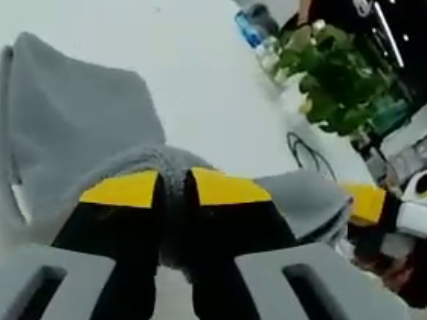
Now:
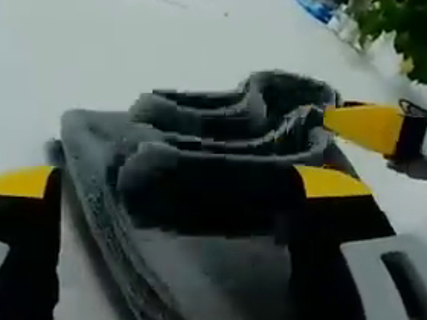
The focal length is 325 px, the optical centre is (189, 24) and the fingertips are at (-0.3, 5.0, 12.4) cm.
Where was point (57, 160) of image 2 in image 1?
[4, 65]
